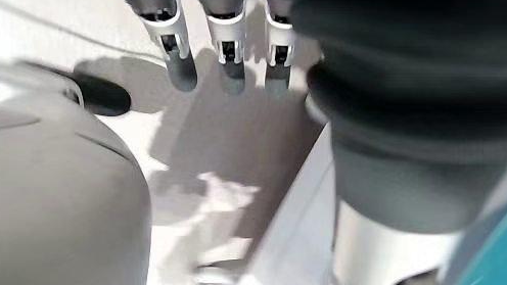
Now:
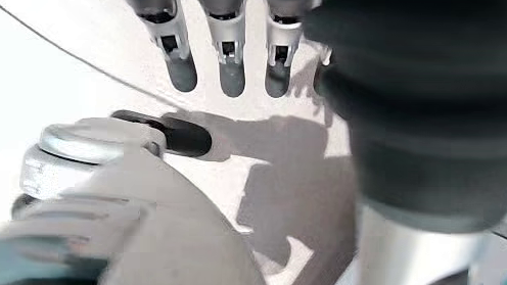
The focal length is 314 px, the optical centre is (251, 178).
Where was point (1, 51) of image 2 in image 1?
out of view
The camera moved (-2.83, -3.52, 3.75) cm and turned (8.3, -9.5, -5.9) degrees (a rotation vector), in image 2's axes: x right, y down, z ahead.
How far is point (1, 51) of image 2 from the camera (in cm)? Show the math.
Same point in image 1: out of view, so can't triangulate
Estimated depth ≈ 51.7 cm
